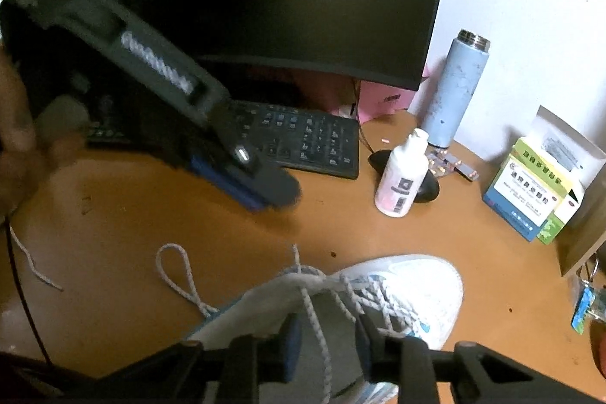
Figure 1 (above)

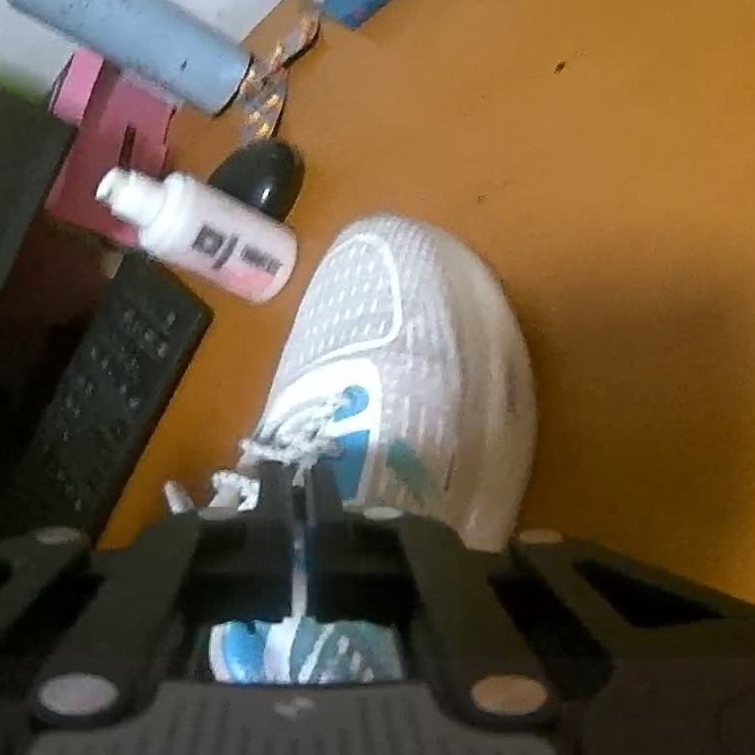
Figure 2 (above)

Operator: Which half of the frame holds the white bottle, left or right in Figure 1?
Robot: right
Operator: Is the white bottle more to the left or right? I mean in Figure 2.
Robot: left
